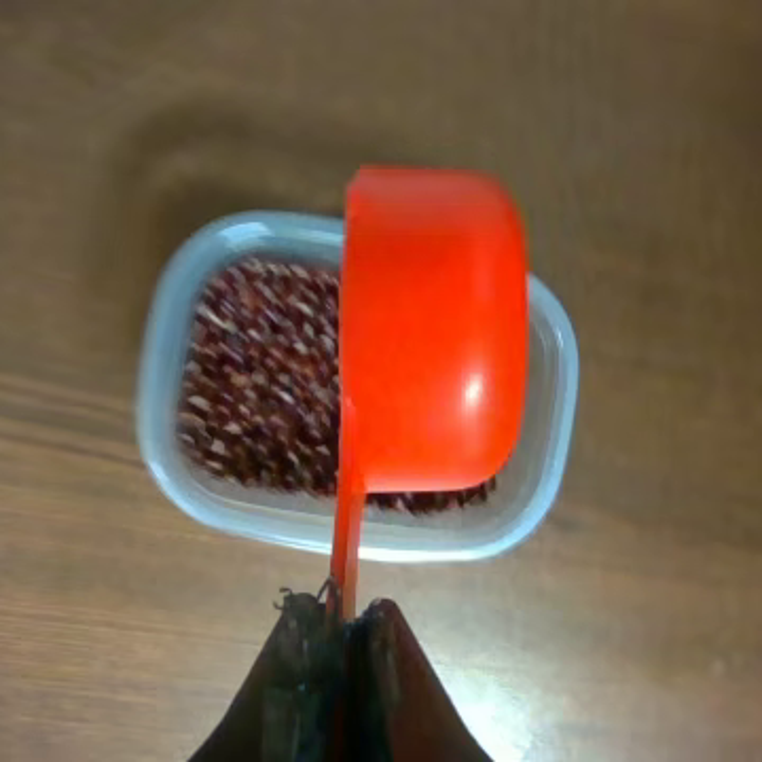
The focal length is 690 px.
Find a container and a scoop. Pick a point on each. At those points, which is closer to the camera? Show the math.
Container: pixel (470, 532), depth ≈ 26.6 cm
Scoop: pixel (432, 257), depth ≈ 9.7 cm
Comparison: 9.7 < 26.6
Closer: scoop
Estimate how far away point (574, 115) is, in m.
0.35
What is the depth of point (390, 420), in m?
0.10
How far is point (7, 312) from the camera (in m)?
0.30
